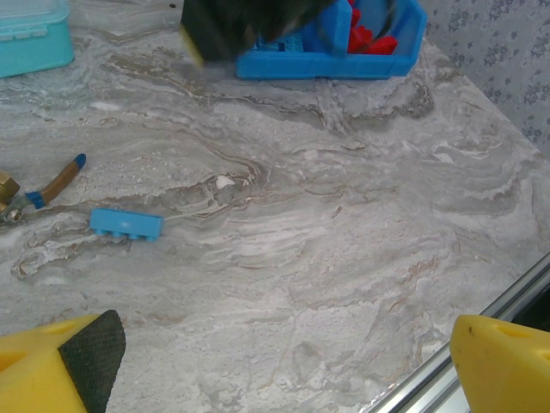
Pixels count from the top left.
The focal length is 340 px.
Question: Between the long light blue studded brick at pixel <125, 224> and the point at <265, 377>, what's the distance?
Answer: 20 cm

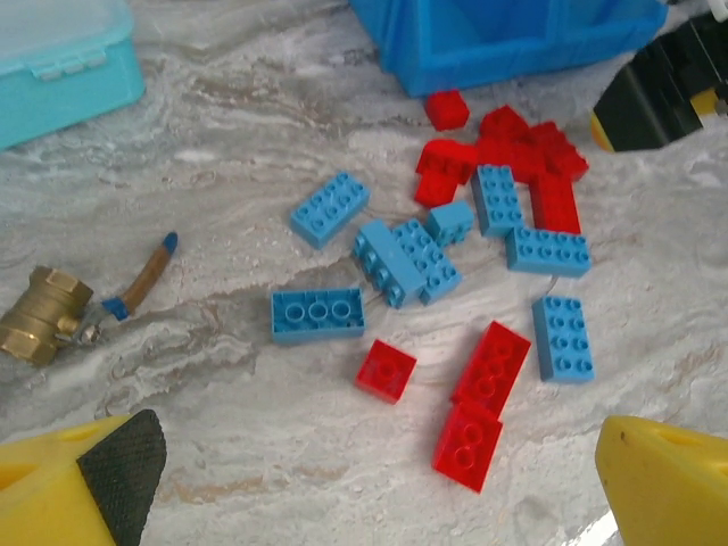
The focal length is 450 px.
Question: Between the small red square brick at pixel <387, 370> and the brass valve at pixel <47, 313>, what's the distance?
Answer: 22 cm

